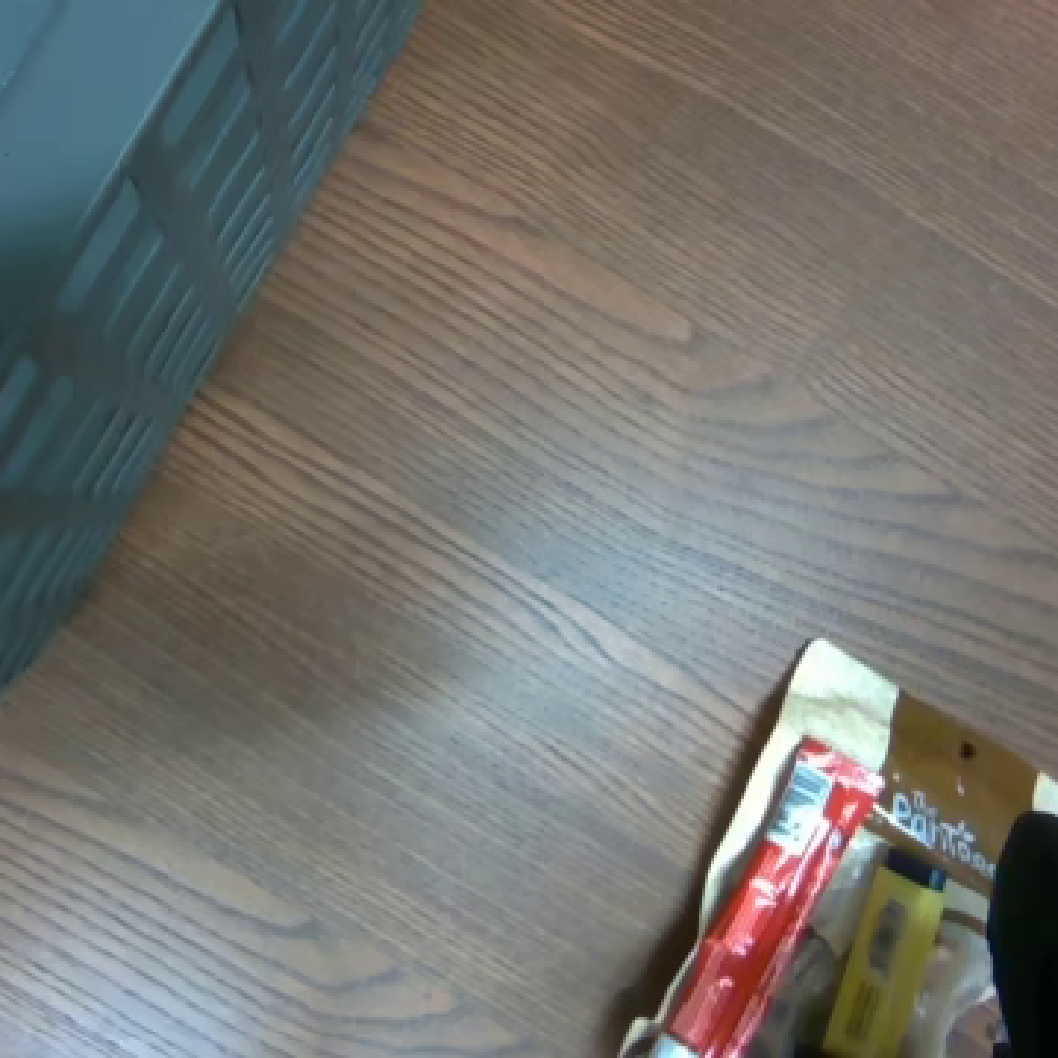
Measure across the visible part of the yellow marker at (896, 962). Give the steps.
Physical span ≈ 3.1 cm
Opposite edges: (850, 949), (924, 971)
Span in the image = √((924 - 850)² + (971 - 949)²) = 77 px
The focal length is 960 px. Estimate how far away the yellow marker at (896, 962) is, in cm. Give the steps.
Depth = focal length · physical span / span in the image = 960 · 3.1 / 77 = 38.6 cm
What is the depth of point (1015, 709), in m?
0.404
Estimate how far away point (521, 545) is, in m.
0.389
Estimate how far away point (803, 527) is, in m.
0.398
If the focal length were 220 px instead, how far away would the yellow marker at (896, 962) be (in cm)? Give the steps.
Depth = focal length · physical span / span in the image = 220 · 3.1 / 77 = 8.9 cm
